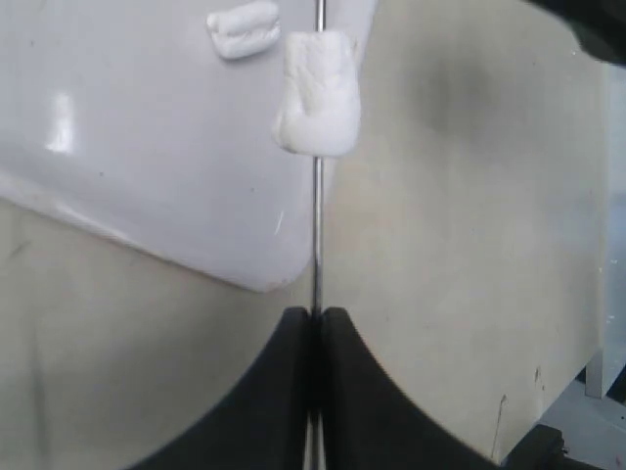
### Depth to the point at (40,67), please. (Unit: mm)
Roughly 148 mm from the viewpoint.

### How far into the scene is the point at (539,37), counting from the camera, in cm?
The depth is 53.5 cm.

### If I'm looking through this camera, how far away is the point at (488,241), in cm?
Looks like 42.5 cm.

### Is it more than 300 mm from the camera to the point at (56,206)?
no

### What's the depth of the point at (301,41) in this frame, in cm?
It's roughly 9.6 cm from the lens.

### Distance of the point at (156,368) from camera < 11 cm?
no

